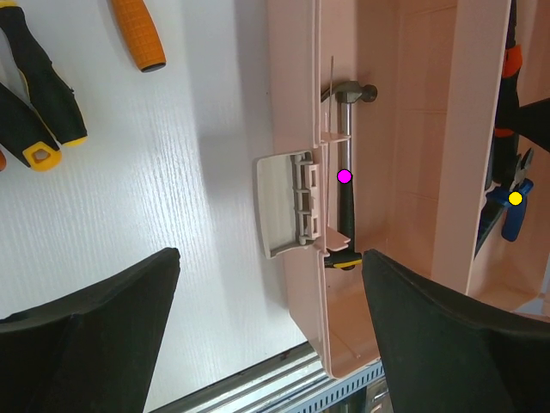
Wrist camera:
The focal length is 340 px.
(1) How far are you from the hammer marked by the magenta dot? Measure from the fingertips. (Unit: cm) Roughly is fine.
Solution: Roughly 29 centimetres.
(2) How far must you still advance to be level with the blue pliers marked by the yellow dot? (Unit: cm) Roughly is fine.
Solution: Approx. 15 centimetres.
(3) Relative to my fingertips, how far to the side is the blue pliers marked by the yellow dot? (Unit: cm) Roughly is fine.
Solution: For the blue pliers marked by the yellow dot: 26 centimetres to the right.
